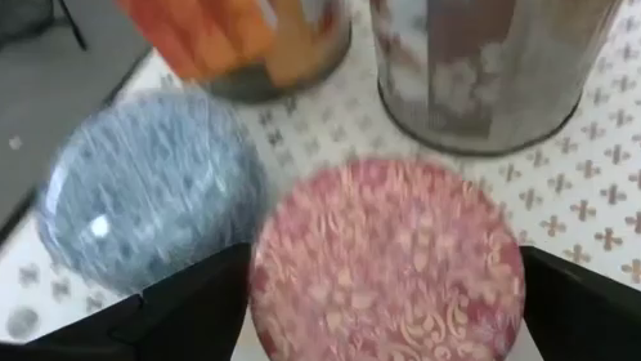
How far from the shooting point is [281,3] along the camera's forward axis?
140 mm

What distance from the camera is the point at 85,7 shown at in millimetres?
2066

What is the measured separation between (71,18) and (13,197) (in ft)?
3.035

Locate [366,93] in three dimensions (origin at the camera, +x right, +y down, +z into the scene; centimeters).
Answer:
(1.9, -3.6, 17.2)

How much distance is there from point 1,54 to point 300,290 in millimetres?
2454

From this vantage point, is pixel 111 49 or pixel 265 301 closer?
pixel 265 301

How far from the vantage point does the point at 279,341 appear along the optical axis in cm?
8.9

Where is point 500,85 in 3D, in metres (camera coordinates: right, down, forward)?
(0.051, -0.027, 0.116)

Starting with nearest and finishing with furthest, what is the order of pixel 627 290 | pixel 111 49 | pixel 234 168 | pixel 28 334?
pixel 627 290 → pixel 234 168 → pixel 28 334 → pixel 111 49

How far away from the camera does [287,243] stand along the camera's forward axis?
96mm

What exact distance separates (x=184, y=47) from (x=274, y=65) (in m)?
0.038

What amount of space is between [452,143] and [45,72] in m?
2.156

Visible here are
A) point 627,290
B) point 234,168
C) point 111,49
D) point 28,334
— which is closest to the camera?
point 627,290

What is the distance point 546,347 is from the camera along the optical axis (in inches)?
3.47

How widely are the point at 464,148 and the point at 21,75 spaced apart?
2.239 metres

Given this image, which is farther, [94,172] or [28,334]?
[28,334]

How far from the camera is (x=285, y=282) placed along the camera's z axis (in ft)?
0.305

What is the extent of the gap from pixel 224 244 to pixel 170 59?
63mm

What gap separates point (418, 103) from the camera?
137 millimetres

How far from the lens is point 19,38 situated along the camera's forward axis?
6.507ft

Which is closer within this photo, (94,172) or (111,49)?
(94,172)

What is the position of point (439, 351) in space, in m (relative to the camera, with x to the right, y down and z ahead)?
(0.024, 0.034, 0.081)

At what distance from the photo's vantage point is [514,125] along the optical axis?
0.132 m
